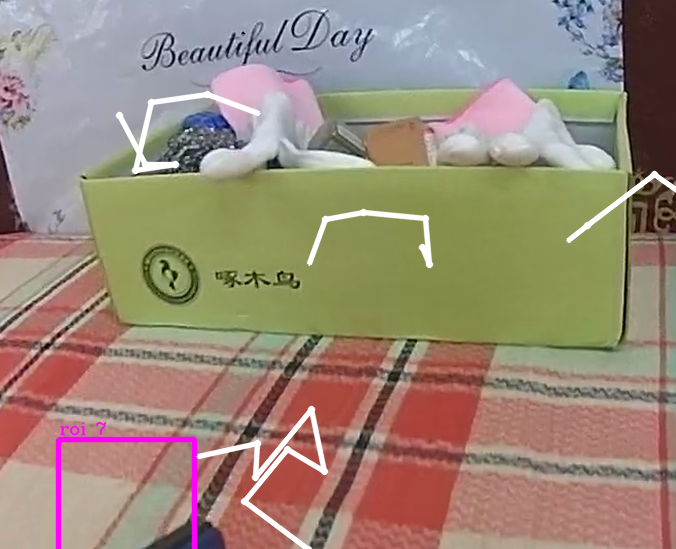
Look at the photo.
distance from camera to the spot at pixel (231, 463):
12.1 inches
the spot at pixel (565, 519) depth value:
10.0 inches
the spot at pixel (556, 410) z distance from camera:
12.3 inches
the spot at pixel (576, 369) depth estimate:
13.2 inches
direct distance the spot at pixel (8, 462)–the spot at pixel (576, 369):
10.5 inches
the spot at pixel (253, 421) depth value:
13.0 inches
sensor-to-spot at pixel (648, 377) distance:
12.7 inches
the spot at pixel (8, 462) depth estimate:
12.9 inches
